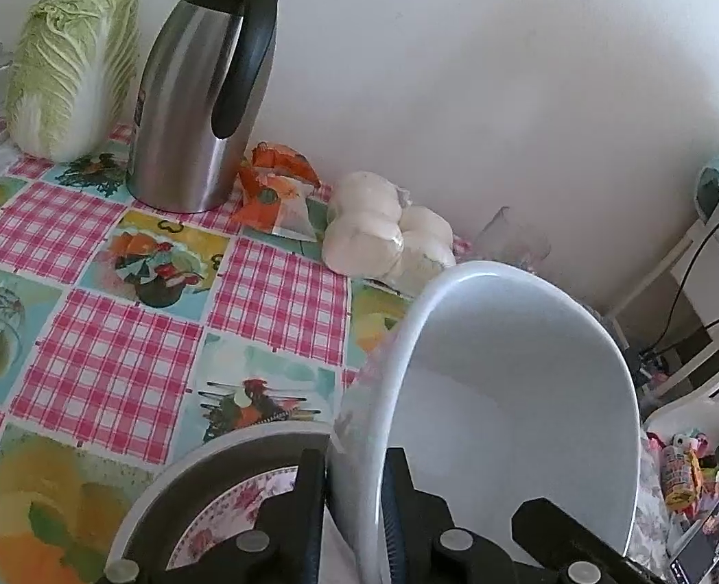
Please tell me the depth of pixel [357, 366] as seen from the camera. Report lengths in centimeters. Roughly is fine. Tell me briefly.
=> 37 cm, roughly.
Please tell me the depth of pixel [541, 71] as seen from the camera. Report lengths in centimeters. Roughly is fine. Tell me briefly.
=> 48 cm, roughly.
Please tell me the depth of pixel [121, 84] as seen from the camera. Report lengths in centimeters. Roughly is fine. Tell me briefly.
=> 36 cm, roughly.
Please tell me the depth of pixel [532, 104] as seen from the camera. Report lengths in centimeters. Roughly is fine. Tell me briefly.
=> 52 cm, roughly.
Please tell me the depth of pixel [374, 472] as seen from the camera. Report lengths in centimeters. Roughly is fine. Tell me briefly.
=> 8 cm, roughly.
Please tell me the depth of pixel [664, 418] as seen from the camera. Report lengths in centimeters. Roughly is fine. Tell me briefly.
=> 53 cm, roughly.
